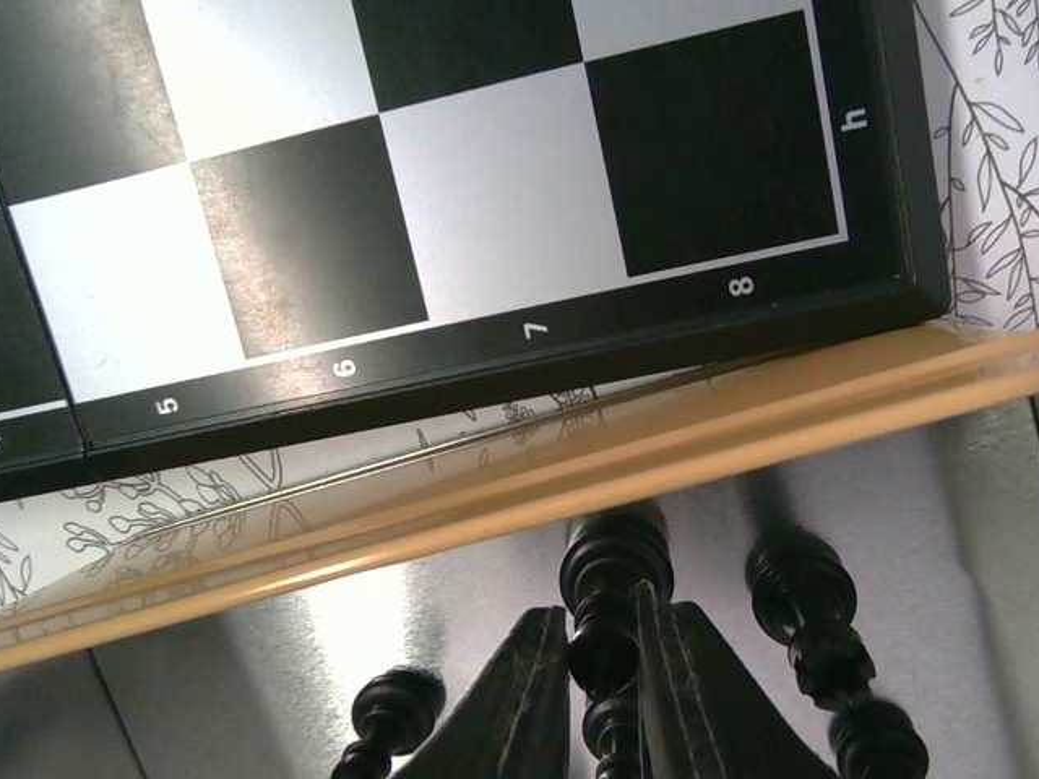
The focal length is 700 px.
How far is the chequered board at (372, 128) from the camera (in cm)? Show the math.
Physical size ≈ 12.7 cm
Opposite edges: (6, 202), (812, 41)
Apparent size = √((812 − 6)² + (202 − 41)²) = 822 px
Distance from the camera = focal length × physical size / apparent size = 700 × 12.7 / 822 = 10.8 cm
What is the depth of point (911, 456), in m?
0.119
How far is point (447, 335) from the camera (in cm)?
10.9
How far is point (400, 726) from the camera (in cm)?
12.5
